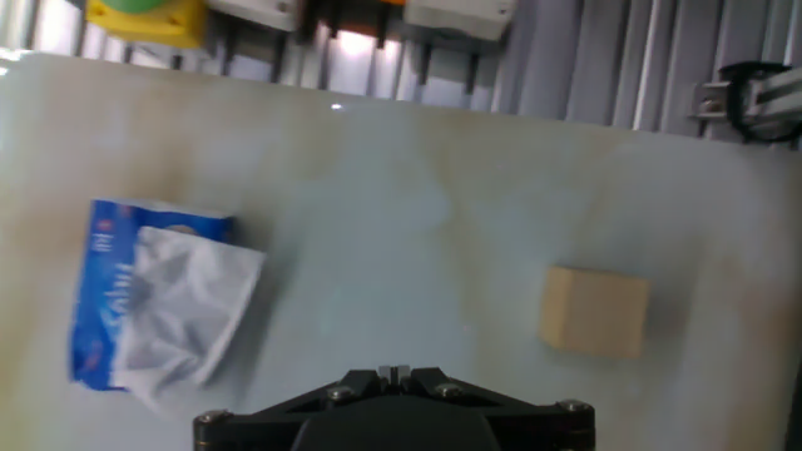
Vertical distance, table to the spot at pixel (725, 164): 0.000 m.
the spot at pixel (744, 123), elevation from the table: 0.022 m.
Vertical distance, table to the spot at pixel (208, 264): 0.040 m.
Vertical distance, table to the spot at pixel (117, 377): 0.053 m.
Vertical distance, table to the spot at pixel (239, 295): 0.029 m.
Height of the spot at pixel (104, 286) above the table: 0.050 m.
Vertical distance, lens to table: 0.467 m.
